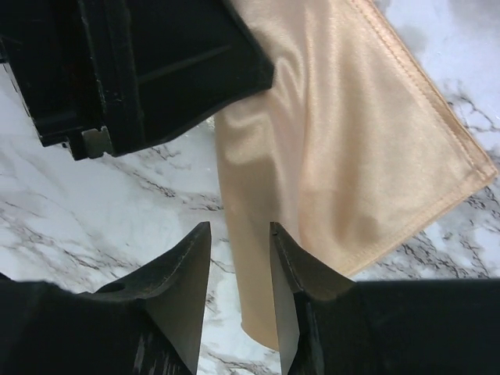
how far is the cloth at (351, 154) off the gripper centerline, left or right?
Right by 6.6 cm
the depth at the cloth at (351, 154)?
18.2 cm
